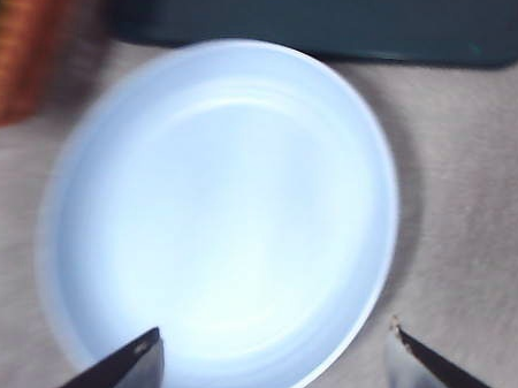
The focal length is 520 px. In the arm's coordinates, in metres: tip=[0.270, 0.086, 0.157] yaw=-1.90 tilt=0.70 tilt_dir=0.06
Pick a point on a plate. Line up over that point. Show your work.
Plate: at (358, 139)
Spot straight below the gripper: (362, 376)
Error right in the picture ≈ 0.005 m
Error up in the picture ≈ 0.116 m
Picture right, in the arm's axes = (cos(yaw), sin(yaw)) = (cos(-1.90), sin(-1.90)) = (-0.323, -0.946)
Picture up, in the arm's axes = (-sin(yaw), cos(yaw)) = (0.946, -0.323)
Move = error right * picture right + error up * picture up = 0.005 * (-0.323, -0.946) + 0.116 * (0.946, -0.323) = (0.108, -0.042) m
Goal = tip + move = (0.270, 0.086) + (0.108, -0.042) = (0.378, 0.044) m
Distance to move = sqrt(0.108^2 + (-0.042)^2) = 0.116 m
Already lined up (within 0.02 m)? 0.116 >= 0.02, so no
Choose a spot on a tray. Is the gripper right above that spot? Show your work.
Tray: at (335, 14)
Spot straight below the gripper: (362, 376)
Error right in the picture ≈ -0.007 m
Error up in the picture ≈ 0.199 m
Picture right, in the arm's axes = (cos(yaw), sin(yaw)) = (cos(-1.90), sin(-1.90)) = (-0.323, -0.946)
Picture up, in the arm's axes = (-sin(yaw), cos(yaw)) = (0.946, -0.323)
Move = error right * picture right + error up * picture up = -0.007 * (-0.323, -0.946) + 0.199 * (0.946, -0.323) = (0.191, -0.058) m
Goal = tip + move = (0.270, 0.086) + (0.191, -0.058) = (0.461, 0.028) m
Distance to move = sqrt(0.191^2 + (-0.058)^2) = 0.200 m
Lined up (within 0.02 m)? 0.200 >= 0.02, so no
